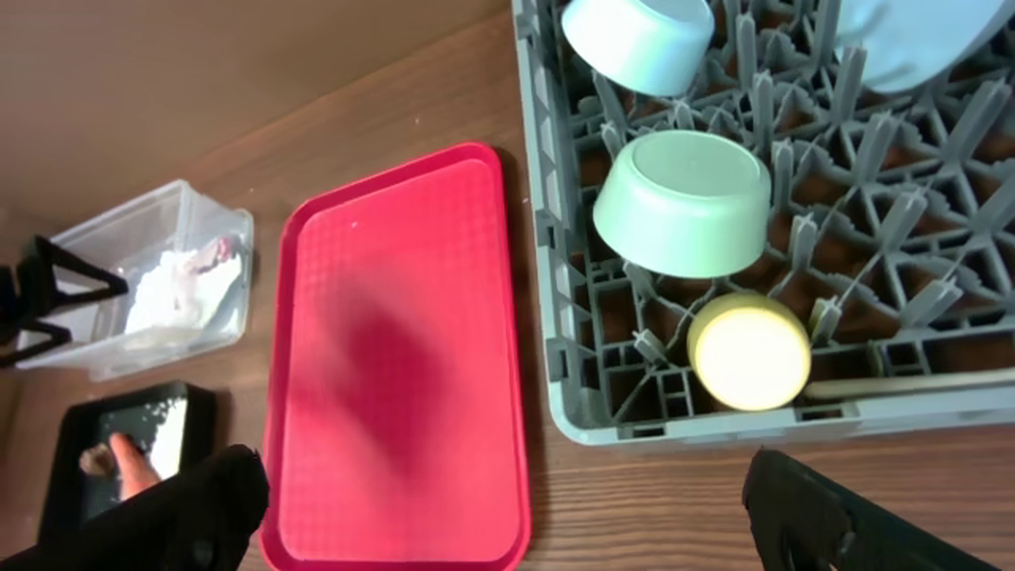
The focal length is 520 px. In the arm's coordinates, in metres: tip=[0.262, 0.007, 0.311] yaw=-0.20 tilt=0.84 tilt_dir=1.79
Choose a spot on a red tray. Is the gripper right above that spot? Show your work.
Red tray: pixel (397, 438)
Where the gripper would land: (687, 460)
Error right in the image: about -0.260 m
Error up in the image: about 0.018 m
Image right, in the arm's axes = (cos(yaw), sin(yaw)) = (cos(-0.20), sin(-0.20)) = (0.980, -0.199)
Image up, in the arm's axes = (-sin(yaw), cos(yaw)) = (0.199, 0.980)
Move = error right * image right + error up * image up = -0.260 * (0.980, -0.199) + 0.018 * (0.199, 0.980) = (-0.251, 0.069) m
Target = tip + move = (0.262, 0.007) + (-0.251, 0.069) = (0.011, 0.076) m
Length of the move = sqrt((-0.251)^2 + 0.069^2) = 0.260 m
Lined up (within 0.02 m)? 0.260 >= 0.02, so no
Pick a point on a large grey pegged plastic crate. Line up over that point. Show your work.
Large grey pegged plastic crate: pixel (885, 264)
Where the gripper would land: (687, 460)
Error right in the image: about 0.142 m
Error up in the image: about 0.125 m
Image right, in the arm's axes = (cos(yaw), sin(yaw)) = (cos(-0.20), sin(-0.20)) = (0.980, -0.199)
Image up, in the arm's axes = (-sin(yaw), cos(yaw)) = (0.199, 0.980)
Move = error right * image right + error up * image up = 0.142 * (0.980, -0.199) + 0.125 * (0.199, 0.980) = (0.164, 0.094) m
Target = tip + move = (0.262, 0.007) + (0.164, 0.094) = (0.426, 0.101) m
Length of the move = sqrt(0.164^2 + 0.094^2) = 0.189 m
Lined up before moving (within 0.02 m)? 0.189 >= 0.02, so no
